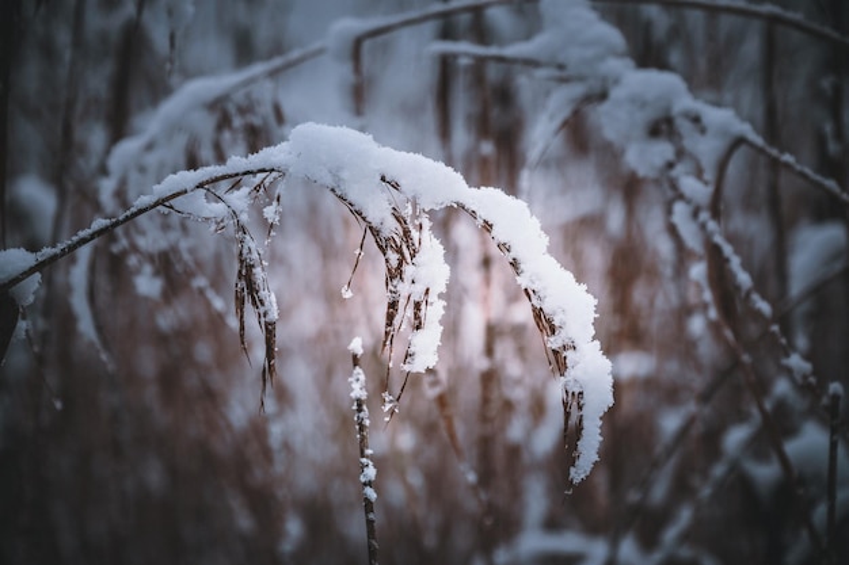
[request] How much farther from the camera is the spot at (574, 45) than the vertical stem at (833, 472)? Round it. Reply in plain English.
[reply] That's about 6 centimetres.
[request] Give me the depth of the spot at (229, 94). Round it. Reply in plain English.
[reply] Close to 39 centimetres.
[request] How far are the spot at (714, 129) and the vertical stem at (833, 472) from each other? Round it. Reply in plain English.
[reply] Around 21 centimetres, point to point.
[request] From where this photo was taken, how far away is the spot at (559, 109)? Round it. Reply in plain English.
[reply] I'd estimate 38 centimetres.
